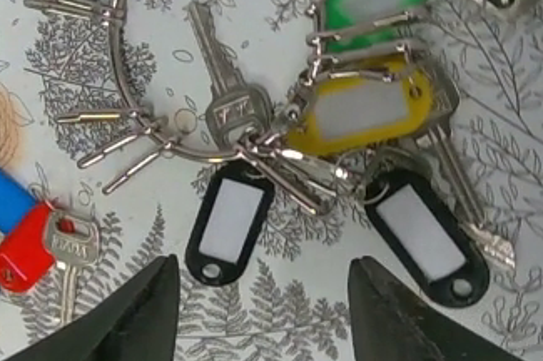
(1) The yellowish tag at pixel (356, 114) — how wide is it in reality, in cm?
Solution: 2.1 centimeters
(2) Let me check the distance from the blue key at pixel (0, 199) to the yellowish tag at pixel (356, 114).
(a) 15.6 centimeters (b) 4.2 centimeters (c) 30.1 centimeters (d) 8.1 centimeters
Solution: a
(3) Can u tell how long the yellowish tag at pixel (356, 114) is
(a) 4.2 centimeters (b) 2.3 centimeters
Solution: a
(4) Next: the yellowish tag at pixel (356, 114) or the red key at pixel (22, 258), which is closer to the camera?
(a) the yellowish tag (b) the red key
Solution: a
